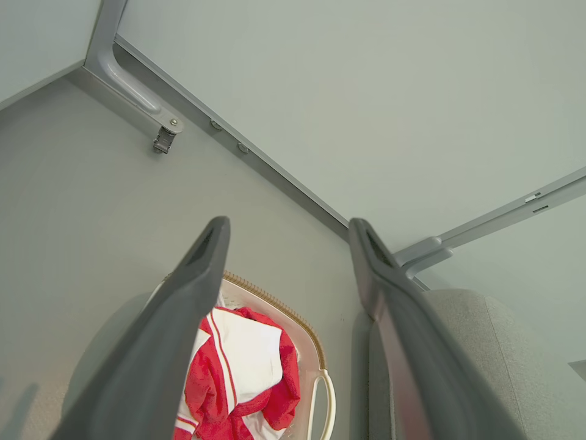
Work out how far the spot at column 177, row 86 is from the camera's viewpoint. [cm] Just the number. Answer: 66.8
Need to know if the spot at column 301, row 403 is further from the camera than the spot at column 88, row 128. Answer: no
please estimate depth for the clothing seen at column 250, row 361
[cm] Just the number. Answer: 41.1
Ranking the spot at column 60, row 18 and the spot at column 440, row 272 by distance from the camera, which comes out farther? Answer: spot at column 440, row 272
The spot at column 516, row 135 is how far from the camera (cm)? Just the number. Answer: 63.7
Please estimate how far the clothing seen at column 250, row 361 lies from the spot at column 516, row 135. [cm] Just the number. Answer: 69.3
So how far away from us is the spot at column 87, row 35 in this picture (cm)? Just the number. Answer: 46.6
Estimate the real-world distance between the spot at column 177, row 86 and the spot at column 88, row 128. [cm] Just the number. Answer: 22.0
